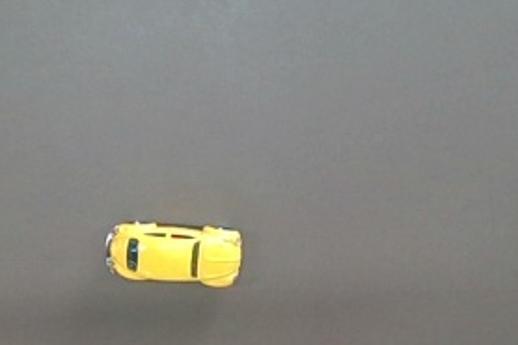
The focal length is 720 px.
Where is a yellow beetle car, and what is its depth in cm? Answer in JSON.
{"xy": [146, 252], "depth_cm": 56.9}
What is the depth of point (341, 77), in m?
0.573
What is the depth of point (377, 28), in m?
0.564
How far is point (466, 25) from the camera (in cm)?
56.3
